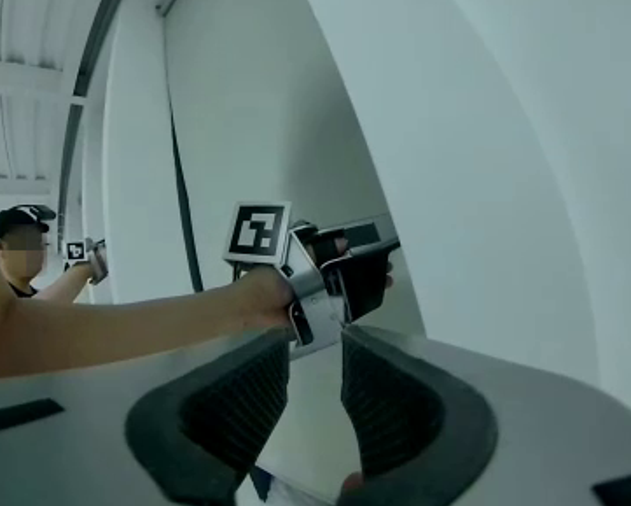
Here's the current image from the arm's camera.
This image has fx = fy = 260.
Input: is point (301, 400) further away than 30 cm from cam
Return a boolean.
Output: True
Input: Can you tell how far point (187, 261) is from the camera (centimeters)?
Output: About 83.2 cm
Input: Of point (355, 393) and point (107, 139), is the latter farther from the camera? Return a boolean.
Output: True
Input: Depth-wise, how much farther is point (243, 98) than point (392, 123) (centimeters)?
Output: About 43.2 cm
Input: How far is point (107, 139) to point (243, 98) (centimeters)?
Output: About 50.3 cm
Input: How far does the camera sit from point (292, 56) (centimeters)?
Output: About 47.6 cm
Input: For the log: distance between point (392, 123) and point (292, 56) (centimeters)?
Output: About 48.0 cm
